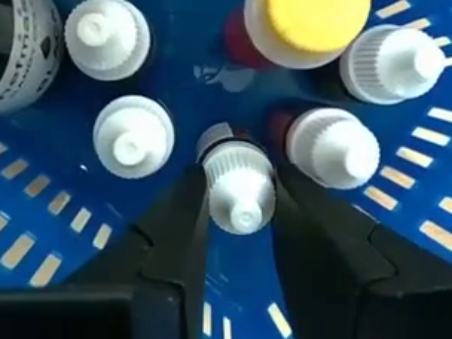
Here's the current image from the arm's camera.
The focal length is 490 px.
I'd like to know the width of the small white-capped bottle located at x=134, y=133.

16 millimeters

